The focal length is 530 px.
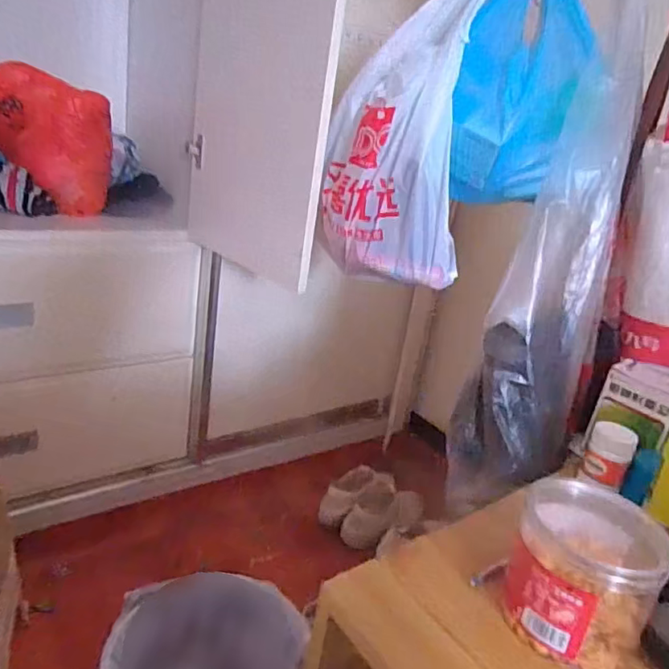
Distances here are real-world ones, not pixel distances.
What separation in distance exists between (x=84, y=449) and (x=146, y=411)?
0.142 meters

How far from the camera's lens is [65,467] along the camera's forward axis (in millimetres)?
1061

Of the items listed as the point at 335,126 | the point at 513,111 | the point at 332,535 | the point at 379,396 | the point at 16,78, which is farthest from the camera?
the point at 379,396

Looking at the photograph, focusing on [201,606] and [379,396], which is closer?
[201,606]

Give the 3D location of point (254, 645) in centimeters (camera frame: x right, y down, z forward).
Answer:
(-11.3, 43.3, 76.4)

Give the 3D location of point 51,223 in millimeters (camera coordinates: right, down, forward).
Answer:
(-545, -214, 986)

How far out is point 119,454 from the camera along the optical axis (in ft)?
3.699

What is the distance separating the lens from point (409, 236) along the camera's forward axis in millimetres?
667

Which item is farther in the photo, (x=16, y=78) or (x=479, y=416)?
(x=16, y=78)

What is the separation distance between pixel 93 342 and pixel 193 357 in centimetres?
20.5

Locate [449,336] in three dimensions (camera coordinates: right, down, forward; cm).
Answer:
(32.5, 0.3, 153.9)

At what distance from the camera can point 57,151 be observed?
975 millimetres

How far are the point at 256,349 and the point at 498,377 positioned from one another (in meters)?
0.668

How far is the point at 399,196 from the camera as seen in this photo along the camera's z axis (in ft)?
2.164

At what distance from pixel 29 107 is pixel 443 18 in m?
0.780

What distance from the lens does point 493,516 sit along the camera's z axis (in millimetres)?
525

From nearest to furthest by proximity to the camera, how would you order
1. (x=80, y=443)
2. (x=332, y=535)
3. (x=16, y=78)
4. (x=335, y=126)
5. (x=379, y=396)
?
(x=335, y=126) < (x=16, y=78) < (x=80, y=443) < (x=332, y=535) < (x=379, y=396)

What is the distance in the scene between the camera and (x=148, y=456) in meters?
1.167

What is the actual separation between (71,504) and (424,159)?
37.29 inches

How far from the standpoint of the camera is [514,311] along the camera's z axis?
0.644m

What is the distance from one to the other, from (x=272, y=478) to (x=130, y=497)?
327 millimetres

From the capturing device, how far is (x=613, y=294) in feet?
2.406
